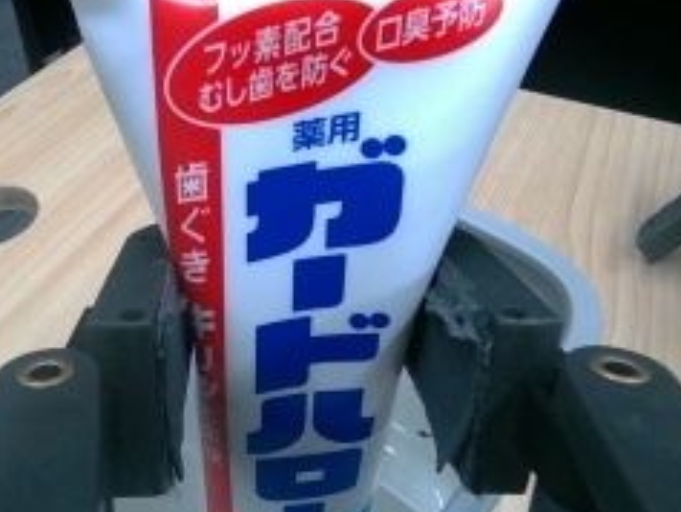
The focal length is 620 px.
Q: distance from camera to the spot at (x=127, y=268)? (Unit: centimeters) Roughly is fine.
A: around 9 centimeters
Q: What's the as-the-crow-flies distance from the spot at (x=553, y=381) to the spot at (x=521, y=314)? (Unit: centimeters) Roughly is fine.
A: around 1 centimeter
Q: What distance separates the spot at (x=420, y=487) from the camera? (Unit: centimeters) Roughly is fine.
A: around 21 centimeters
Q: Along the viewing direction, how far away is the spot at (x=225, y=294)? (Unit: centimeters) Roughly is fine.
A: around 8 centimeters
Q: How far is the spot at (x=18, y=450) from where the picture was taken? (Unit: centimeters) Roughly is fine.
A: around 6 centimeters
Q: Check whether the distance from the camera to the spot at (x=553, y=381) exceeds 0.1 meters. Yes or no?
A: no
